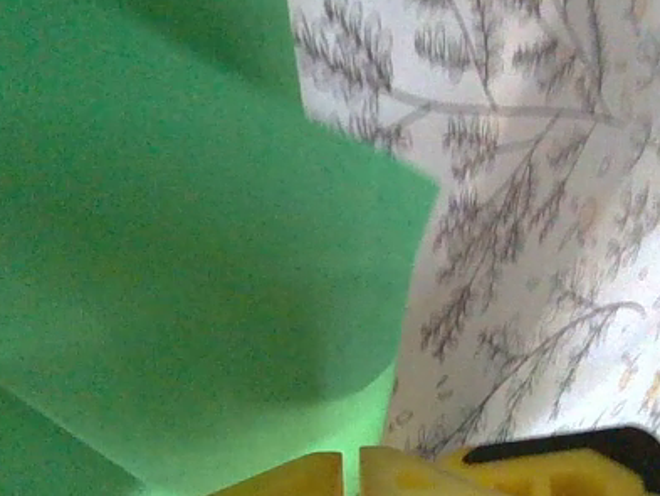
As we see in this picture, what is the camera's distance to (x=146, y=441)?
0.266ft

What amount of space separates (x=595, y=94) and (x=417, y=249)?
0.231 feet

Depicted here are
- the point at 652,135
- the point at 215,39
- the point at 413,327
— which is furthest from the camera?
the point at 652,135

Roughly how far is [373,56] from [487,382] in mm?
91

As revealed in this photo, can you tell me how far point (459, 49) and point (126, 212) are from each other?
2.88 inches

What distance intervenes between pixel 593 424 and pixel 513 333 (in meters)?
0.09

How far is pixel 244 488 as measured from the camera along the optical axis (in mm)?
79

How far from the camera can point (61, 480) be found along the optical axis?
7.5 centimetres

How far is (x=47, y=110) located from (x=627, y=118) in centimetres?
15.9

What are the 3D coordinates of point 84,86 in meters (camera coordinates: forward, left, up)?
(0.065, 0.024, 0.016)

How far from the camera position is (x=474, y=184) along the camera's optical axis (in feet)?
0.44

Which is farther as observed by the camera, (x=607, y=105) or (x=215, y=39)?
(x=607, y=105)

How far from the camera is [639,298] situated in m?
0.22

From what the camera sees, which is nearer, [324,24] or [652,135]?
[324,24]

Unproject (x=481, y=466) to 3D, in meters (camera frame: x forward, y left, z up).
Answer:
(0.131, -0.030, -0.044)

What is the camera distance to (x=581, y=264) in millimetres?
181

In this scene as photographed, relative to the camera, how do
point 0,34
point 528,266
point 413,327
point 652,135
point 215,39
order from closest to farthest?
point 0,34 < point 215,39 < point 413,327 < point 528,266 < point 652,135

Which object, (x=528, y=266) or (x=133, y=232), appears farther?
(x=528, y=266)

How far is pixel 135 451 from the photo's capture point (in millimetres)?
81

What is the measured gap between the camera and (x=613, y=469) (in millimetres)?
121

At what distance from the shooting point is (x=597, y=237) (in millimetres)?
184

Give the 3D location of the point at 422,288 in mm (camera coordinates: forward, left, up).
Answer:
(131, -18, -8)
